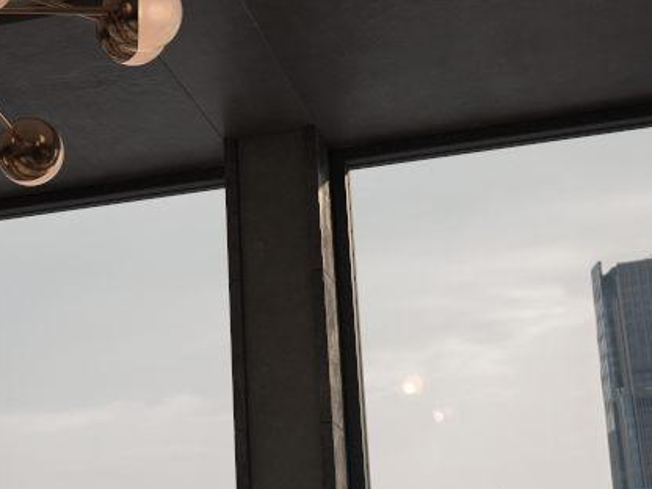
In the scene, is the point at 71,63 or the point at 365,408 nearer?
the point at 71,63

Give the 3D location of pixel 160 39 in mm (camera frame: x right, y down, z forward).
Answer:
(-392, -484, 3271)

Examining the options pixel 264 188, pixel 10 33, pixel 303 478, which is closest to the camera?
pixel 10 33

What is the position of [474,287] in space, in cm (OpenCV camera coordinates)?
(58, 17, 547)

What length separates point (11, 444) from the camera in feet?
18.7

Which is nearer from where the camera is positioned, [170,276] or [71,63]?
[71,63]

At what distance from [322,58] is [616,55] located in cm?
108

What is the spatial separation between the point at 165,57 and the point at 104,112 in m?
0.51

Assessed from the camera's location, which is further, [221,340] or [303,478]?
[221,340]

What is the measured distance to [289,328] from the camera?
5304 mm

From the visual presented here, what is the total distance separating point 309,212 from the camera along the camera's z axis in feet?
17.7

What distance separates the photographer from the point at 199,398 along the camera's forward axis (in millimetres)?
5583

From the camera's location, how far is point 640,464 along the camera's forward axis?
512 cm

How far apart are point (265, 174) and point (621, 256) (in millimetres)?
1420

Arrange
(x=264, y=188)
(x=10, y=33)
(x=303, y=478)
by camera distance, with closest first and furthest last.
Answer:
(x=10, y=33) → (x=303, y=478) → (x=264, y=188)

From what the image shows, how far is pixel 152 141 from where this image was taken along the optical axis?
5.58m

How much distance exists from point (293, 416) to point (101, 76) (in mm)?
1449

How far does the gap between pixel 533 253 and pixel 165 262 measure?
1.53 meters

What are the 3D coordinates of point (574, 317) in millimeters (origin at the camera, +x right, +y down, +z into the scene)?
(948, 280, 5347)

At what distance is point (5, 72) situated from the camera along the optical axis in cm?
492

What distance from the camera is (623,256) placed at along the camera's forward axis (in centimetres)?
538

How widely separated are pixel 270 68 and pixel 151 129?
68 centimetres

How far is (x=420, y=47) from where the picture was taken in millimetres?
4952
